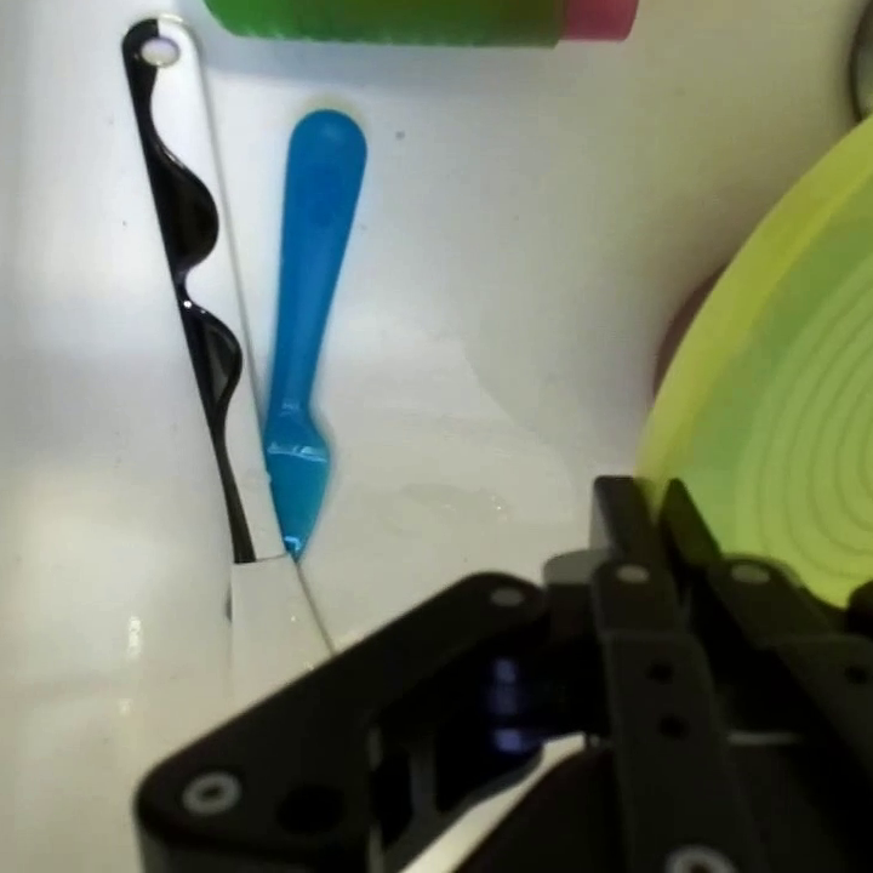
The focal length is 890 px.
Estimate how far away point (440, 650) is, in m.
0.107
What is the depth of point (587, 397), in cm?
30.1
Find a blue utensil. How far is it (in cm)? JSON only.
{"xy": [329, 149], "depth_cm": 25.8}
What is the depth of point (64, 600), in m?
0.296
